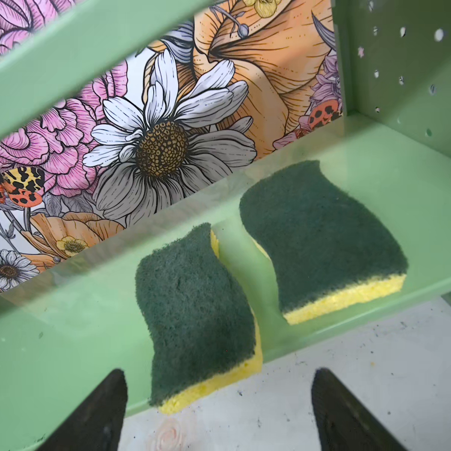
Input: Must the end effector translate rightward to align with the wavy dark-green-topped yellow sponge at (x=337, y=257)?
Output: Yes
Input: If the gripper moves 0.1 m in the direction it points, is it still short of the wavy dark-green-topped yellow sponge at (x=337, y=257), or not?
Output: No
